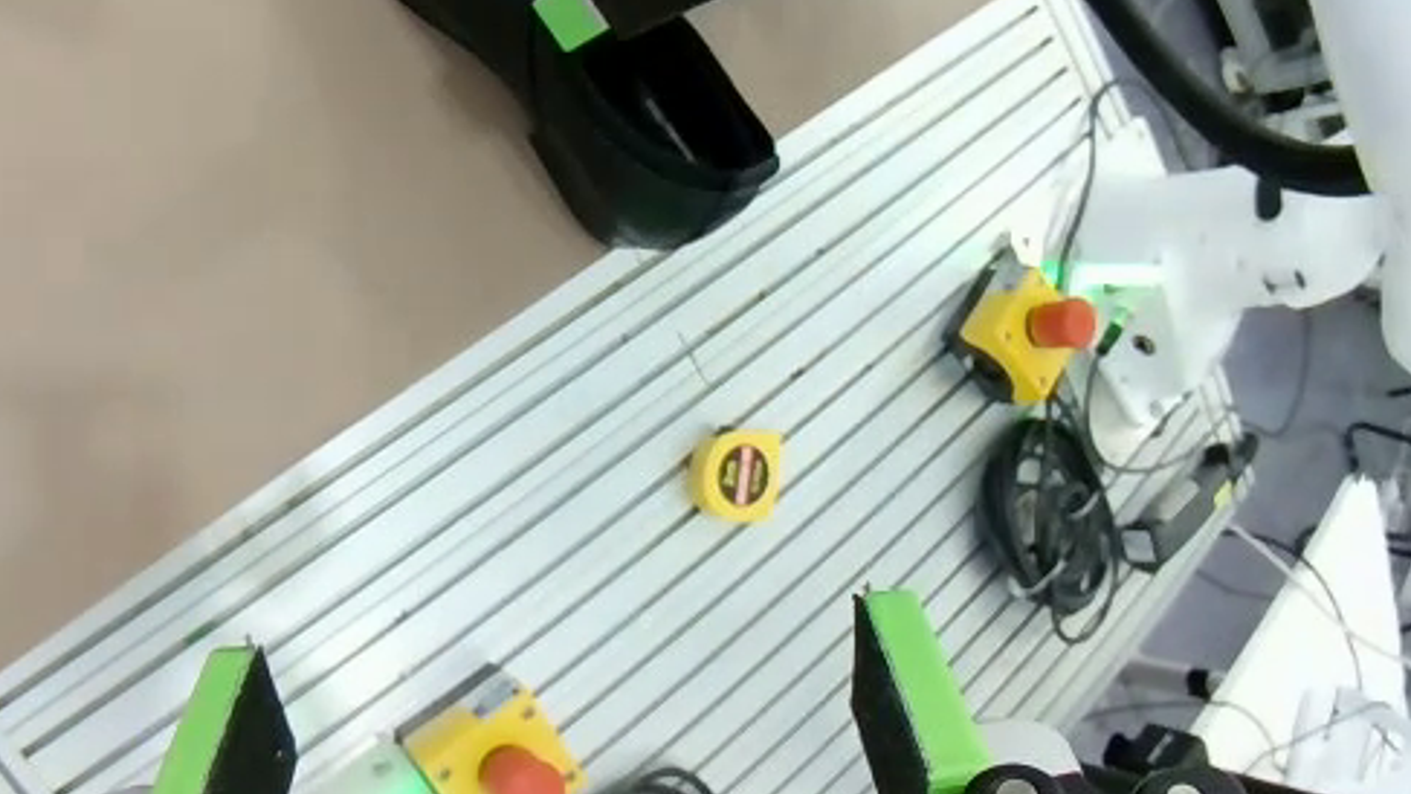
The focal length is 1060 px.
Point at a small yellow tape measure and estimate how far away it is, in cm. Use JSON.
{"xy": [737, 462], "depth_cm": 65.9}
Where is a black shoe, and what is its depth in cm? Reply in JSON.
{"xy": [653, 149], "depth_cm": 41.1}
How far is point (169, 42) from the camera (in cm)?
41.3
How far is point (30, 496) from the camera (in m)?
0.39
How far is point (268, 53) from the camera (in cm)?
43.0
